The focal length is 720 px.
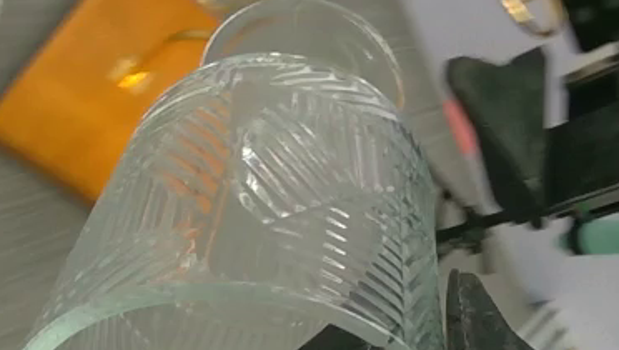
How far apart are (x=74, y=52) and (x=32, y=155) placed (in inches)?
3.52

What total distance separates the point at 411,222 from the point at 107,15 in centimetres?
51.7

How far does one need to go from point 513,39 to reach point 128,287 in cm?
83.3

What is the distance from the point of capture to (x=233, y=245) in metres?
0.10

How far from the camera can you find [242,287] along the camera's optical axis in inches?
3.85

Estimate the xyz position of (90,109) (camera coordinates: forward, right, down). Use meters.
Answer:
(0.556, -0.156, -0.048)

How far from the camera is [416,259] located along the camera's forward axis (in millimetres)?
116

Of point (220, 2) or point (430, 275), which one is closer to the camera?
point (430, 275)

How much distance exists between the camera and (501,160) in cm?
27.9

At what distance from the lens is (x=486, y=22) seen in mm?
884

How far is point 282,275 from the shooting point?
0.326ft

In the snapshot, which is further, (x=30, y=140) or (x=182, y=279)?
(x=30, y=140)

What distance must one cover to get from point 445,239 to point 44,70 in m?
0.43

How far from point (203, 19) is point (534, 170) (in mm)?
432

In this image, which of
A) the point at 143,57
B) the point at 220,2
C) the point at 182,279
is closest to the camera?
the point at 182,279

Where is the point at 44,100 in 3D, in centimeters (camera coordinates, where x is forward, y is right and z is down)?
(53.4, -18.0, -5.1)

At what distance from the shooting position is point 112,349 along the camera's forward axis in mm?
135

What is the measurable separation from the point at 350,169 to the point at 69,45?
485mm

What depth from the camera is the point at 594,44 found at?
35.5 cm

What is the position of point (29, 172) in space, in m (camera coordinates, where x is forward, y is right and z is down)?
(0.532, -0.189, -0.001)

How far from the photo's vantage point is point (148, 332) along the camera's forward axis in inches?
5.61

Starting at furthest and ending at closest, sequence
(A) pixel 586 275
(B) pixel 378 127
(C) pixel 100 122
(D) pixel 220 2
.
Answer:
1. (A) pixel 586 275
2. (D) pixel 220 2
3. (C) pixel 100 122
4. (B) pixel 378 127

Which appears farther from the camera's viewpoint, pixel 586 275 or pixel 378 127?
pixel 586 275
